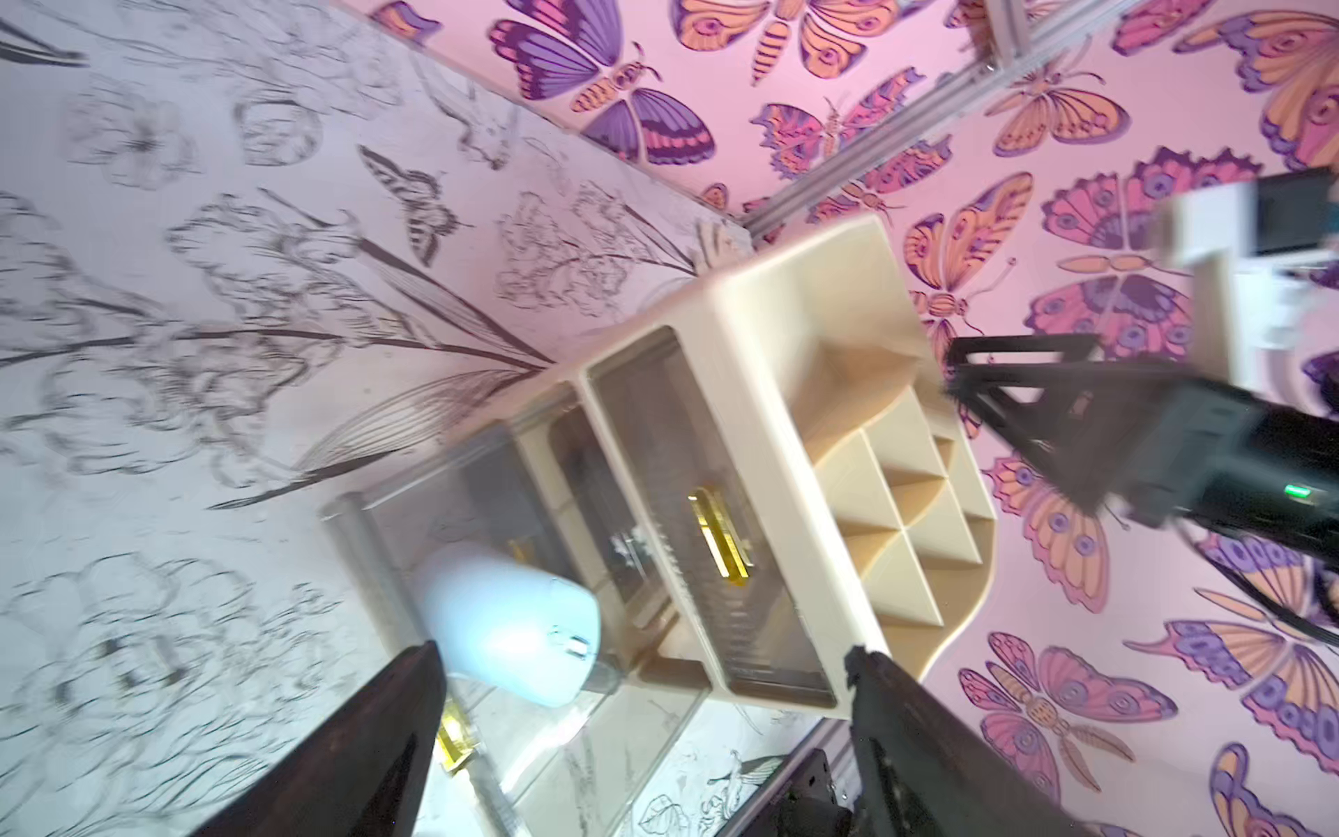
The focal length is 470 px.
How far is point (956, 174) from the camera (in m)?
0.667
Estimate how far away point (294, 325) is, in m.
0.305
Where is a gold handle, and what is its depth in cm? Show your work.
Position in the image: (708, 507)
Opposite edges: (698, 487), (743, 585)
Span in pixels = sqrt((743 - 698)^2 + (585 - 487)^2) = 108 px
Actual span ≈ 5.2 cm
Depth = focal length * actual span / span in pixels = 470 * 5.2 / 108 = 22.6 cm
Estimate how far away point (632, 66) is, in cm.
53.3
